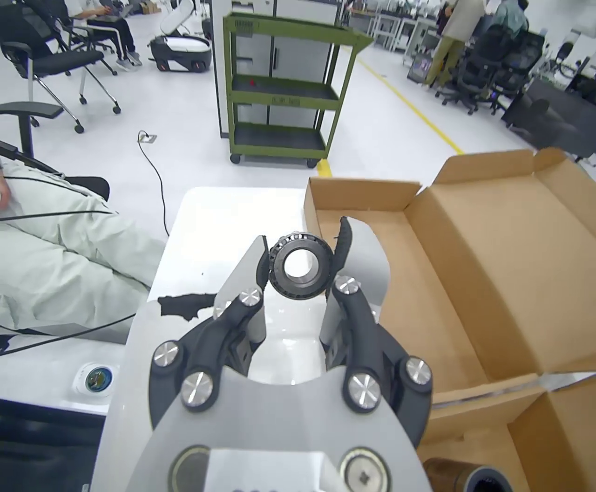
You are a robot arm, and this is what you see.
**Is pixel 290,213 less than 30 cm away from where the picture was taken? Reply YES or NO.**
NO.

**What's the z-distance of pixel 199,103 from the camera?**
198.6 cm.

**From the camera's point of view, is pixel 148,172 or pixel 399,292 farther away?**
Pixel 148,172.

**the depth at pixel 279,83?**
127.4 cm.

